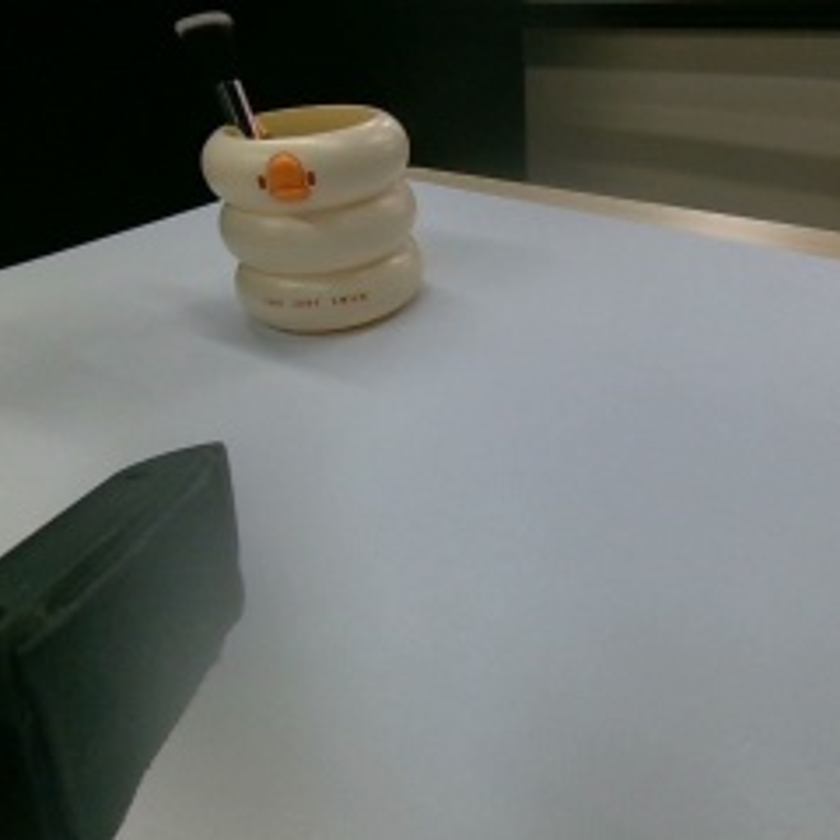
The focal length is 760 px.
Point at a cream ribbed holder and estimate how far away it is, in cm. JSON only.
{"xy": [309, 187], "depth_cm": 34.7}
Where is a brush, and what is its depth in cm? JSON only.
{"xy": [218, 47], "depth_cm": 36.0}
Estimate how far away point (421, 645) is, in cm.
21.6
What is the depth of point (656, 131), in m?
1.58
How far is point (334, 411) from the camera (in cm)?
32.8
